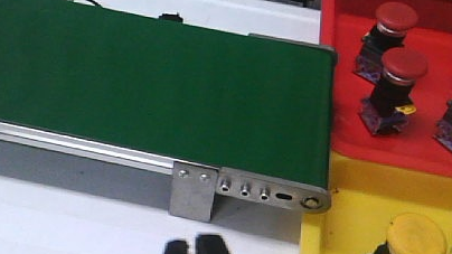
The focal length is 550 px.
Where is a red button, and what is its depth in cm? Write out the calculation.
Location: (407, 64)
Edges: (383, 63), (426, 63)
Size in the image = 426 - 383 = 43 px
True size ≈ 3.6 cm
Distance from the camera = focal length * true size / size in the image = 550 * 3.6 / 43 = 46.0 cm
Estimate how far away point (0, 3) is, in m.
0.48
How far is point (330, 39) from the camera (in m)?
0.55
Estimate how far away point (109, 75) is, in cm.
43.8
